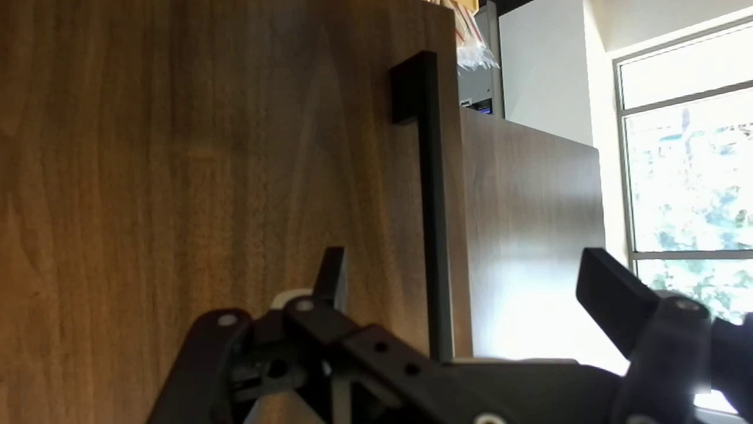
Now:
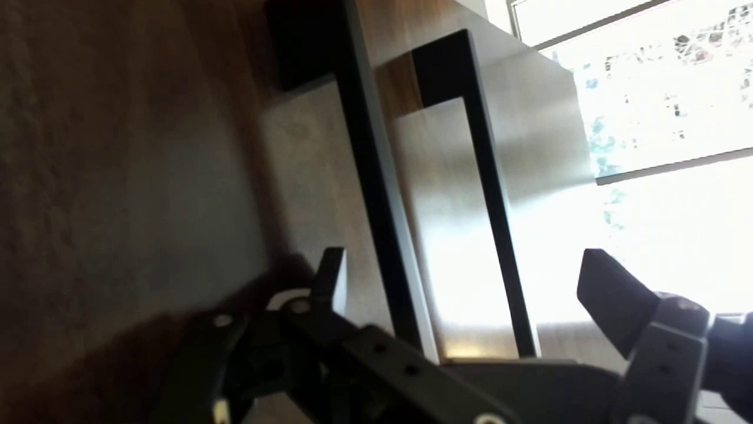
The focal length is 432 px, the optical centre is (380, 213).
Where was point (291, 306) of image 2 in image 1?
on the gripper
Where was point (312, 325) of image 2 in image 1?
on the gripper
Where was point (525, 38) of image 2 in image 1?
[629, 99]
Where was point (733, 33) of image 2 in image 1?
out of view
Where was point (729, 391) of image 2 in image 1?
on the gripper
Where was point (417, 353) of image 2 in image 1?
on the gripper
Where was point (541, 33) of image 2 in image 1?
[647, 96]
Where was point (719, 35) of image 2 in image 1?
out of view
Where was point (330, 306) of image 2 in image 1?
on the gripper
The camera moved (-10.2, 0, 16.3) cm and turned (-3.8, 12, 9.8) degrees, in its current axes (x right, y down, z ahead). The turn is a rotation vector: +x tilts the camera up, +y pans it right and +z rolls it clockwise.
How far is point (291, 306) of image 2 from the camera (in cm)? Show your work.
Match in image 1: it moves with the camera, so can't triangulate
Depth ~ 11.3 cm
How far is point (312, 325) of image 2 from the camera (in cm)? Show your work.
Match in image 1: it moves with the camera, so can't triangulate
Depth ~ 10.6 cm
